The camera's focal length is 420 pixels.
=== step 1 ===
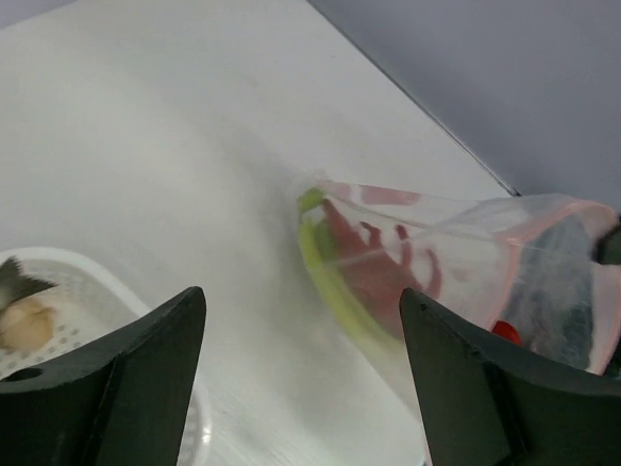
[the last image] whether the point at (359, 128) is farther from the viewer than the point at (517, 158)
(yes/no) no
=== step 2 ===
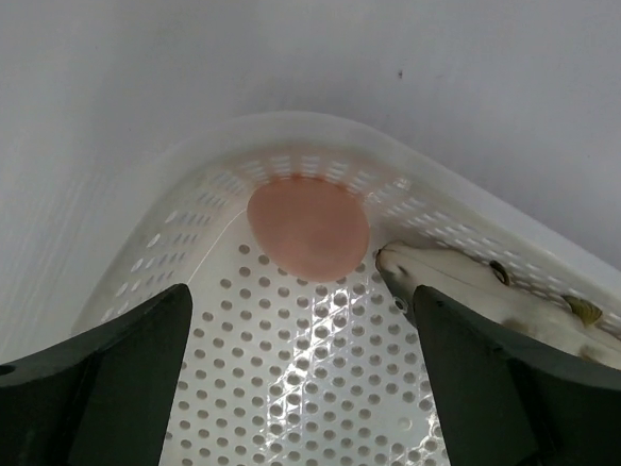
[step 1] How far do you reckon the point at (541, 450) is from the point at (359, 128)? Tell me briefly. The Euclidean distance from the point at (541, 450) to the point at (359, 128) measures 61.9 centimeters.
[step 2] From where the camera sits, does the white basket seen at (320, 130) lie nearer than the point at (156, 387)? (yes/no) no
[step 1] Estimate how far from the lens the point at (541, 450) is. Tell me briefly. The point at (541, 450) is at a depth of 6.1 centimeters.
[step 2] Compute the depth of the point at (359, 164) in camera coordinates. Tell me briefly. The point at (359, 164) sits 19.3 centimeters from the camera.
